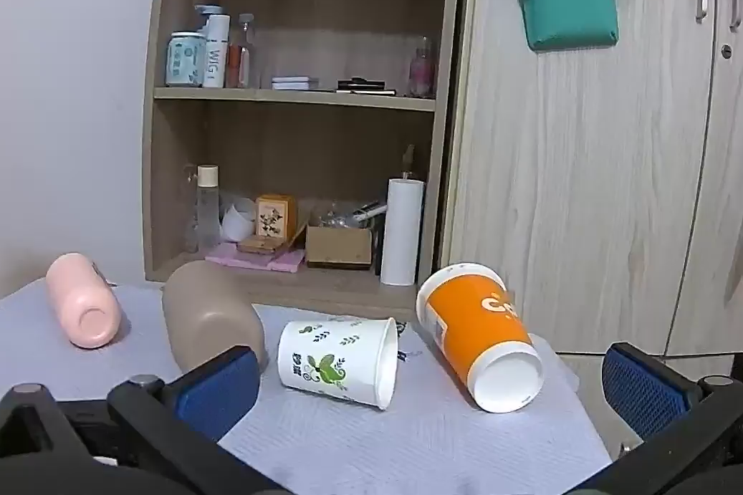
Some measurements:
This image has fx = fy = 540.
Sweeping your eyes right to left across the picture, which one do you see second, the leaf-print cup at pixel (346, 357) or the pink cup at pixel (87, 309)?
the pink cup
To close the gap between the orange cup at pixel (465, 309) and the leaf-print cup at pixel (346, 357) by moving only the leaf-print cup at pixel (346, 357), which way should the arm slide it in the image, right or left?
right
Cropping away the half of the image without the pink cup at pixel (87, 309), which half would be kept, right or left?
left
